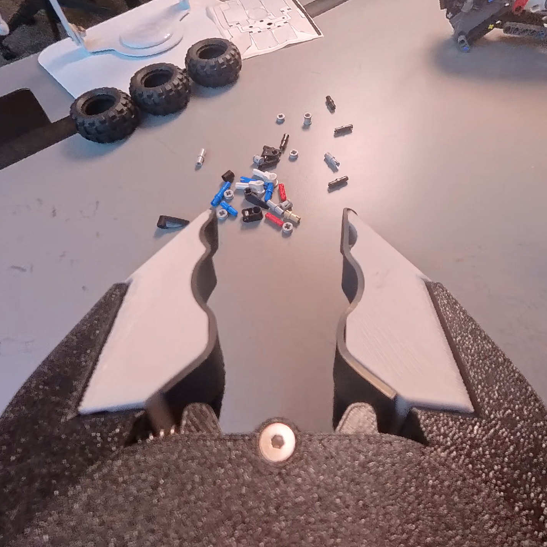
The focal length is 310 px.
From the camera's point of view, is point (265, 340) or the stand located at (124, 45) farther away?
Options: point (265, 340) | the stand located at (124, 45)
the stand located at (124, 45)
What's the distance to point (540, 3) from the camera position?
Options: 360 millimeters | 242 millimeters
242 millimeters
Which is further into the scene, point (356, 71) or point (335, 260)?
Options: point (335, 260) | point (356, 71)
point (356, 71)
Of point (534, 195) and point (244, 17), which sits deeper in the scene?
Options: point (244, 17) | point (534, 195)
point (244, 17)
